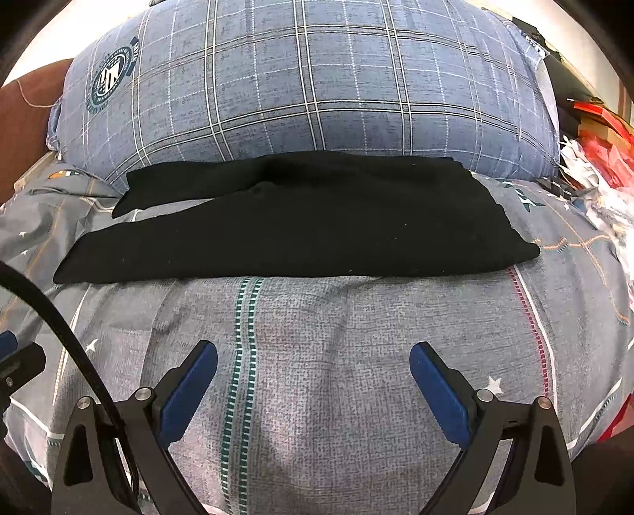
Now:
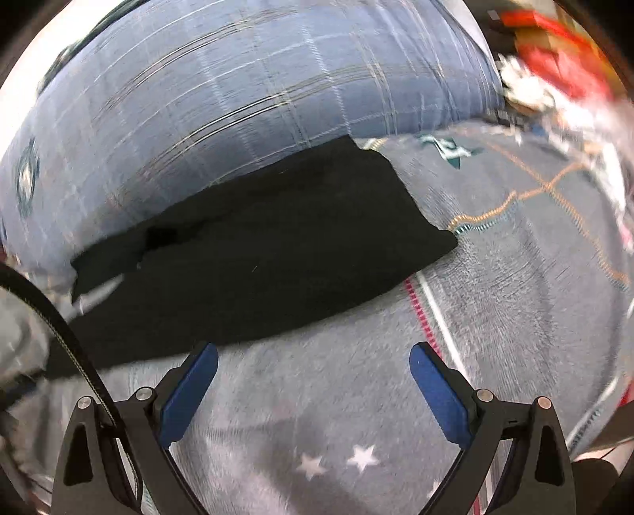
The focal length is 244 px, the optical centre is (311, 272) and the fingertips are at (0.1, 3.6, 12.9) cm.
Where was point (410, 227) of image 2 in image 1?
[507, 236]
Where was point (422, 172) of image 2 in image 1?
[510, 204]
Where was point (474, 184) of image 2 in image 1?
[539, 225]
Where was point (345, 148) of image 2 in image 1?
[455, 167]
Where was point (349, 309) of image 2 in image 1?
[462, 275]
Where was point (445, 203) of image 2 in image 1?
[528, 229]
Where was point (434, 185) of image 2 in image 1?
[519, 215]
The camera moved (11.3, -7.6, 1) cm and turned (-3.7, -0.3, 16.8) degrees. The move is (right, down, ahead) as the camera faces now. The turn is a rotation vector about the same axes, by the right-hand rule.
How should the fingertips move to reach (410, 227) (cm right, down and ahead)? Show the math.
Same point in image 1: (507, 236)
Lens distortion: too large to triangulate
Depth ≈ 18.3 cm
Right of the camera ≈ 8.0 cm
Down from the camera ≈ -3.6 cm
From the fingertips = (right, down, depth) - fingertips = (8.0, -3.6, 18.3) - (0.1, 3.6, 12.9) = (7.9, -7.2, 5.4) cm
Would the fingertips close on that exact spot? no
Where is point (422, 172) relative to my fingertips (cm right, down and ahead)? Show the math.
Same point in image 1: (510, 204)
Lens distortion: too large to triangulate
Depth ≈ 22.9 cm
Right of the camera ≈ 12.1 cm
Down from the camera ≈ -10.9 cm
From the fingertips = (right, down, depth) - fingertips = (12.1, -10.9, 22.9) - (0.1, 3.6, 12.9) = (12.0, -14.5, 10.0) cm
Would the fingertips close on that exact spot? no
